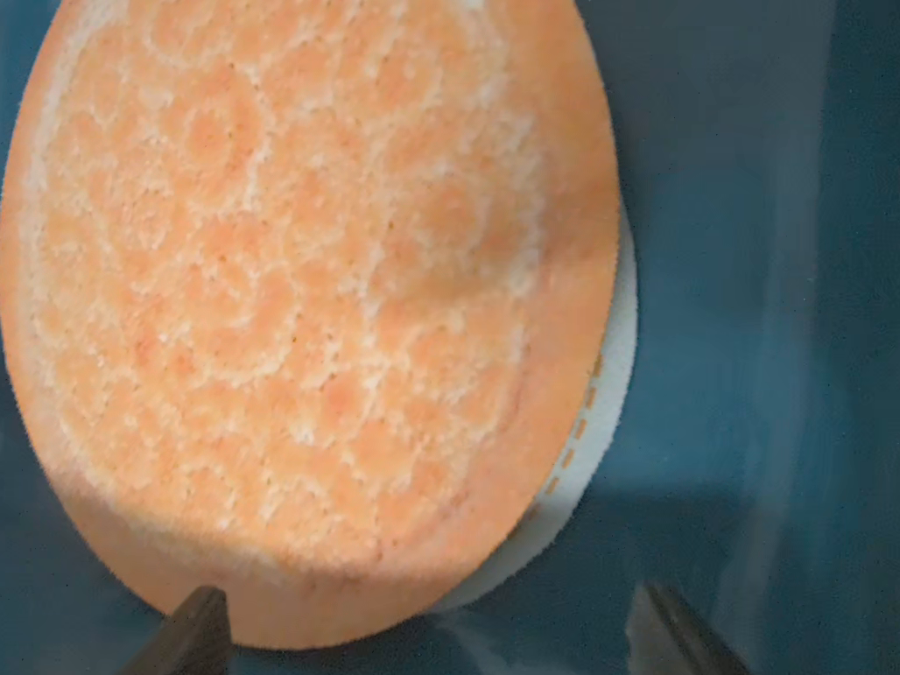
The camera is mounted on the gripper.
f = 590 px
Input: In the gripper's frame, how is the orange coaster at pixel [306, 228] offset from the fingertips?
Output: 3.4 centimetres to the left, 2.8 centimetres up and 7.8 centimetres forward
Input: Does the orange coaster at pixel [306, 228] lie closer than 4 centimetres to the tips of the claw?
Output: no
